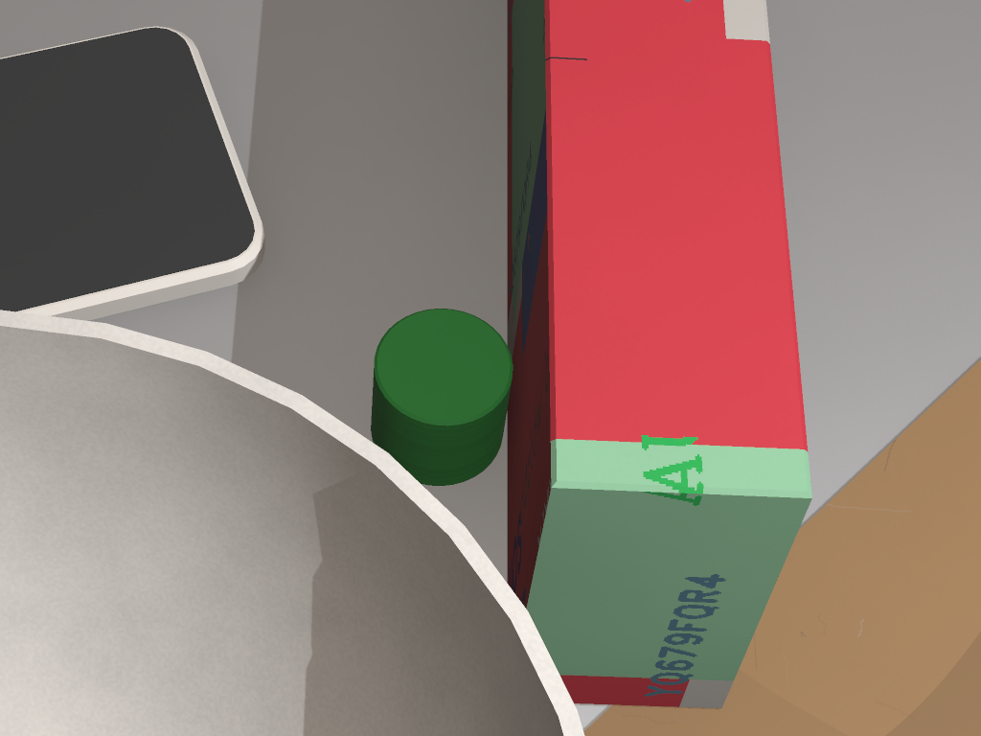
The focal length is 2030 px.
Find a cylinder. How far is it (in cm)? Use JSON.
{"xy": [441, 395], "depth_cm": 39.0}
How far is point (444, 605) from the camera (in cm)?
32.0
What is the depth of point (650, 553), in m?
0.331
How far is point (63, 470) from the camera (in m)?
0.346
